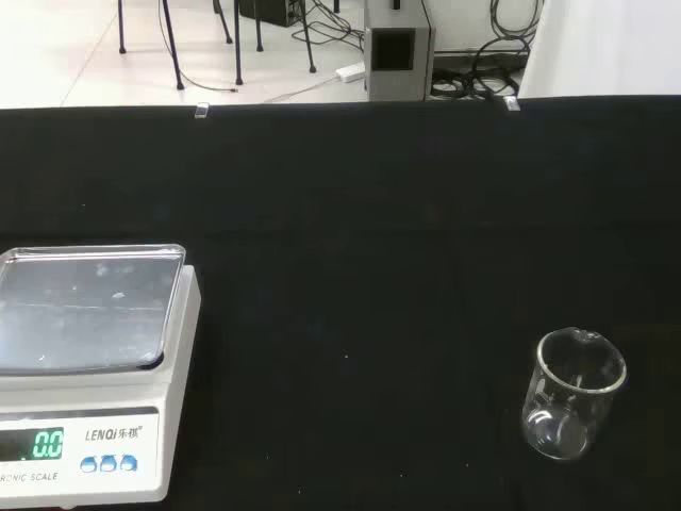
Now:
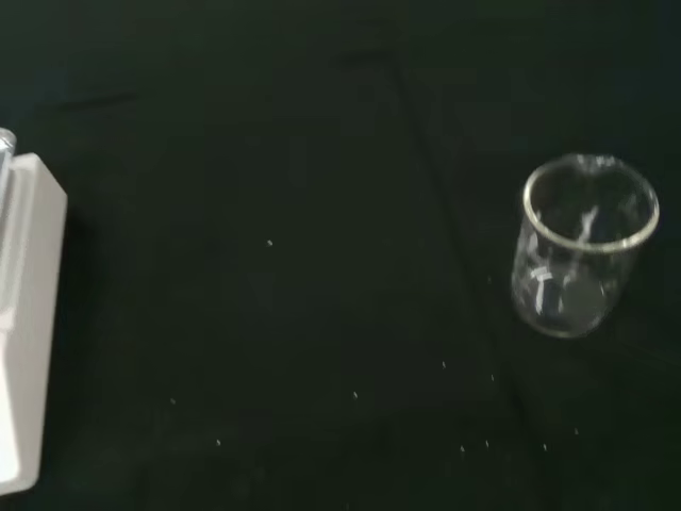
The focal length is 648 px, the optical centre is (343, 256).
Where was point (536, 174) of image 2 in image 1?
[547, 337]
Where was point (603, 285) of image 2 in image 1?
[587, 425]
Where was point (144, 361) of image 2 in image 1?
[248, 425]
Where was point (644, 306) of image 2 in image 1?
[616, 447]
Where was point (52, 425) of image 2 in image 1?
[179, 459]
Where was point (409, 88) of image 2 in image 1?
[458, 264]
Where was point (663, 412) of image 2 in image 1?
out of view
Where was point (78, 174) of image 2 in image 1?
[210, 284]
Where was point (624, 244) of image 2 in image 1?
[601, 390]
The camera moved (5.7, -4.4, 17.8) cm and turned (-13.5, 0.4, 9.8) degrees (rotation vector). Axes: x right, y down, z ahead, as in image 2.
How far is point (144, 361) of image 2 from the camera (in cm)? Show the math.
Match in image 1: (248, 425)
Lens distortion: small
With the camera's turn undone = (248, 425) rotated by (13.5, -0.4, -9.8) degrees = (263, 283)
Disparity in x = 263 - 144 = 119 px
Pixels from centre = 263 - 343 = -80 px
Depth = (focal length * move right - pixels from centre * move ahead) / disparity = (648 * 5.7 - (-80) * 17.8) / 119 = (3693.6 - (-1424)) / 119 = 5117.6 / 119 = 43.0 cm
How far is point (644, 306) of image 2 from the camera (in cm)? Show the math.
Match in image 1: (616, 447)
Lens distortion: small
With the camera's turn undone = (616, 447) rotated by (13.5, -0.4, -9.8) degrees = (617, 243)
Disparity in y = 243 - 306 = -63 px
Pixels from centre = 243 - 256 = -13 px
Depth = (focal length * move down - pixels from centre * move ahead) / disparity = (648 * (-4.4) - (-13) * 17.8) / (-63) = (-2851.2 - (-231.4)) / (-63) = -2619.8 / (-63) = 41.6 cm
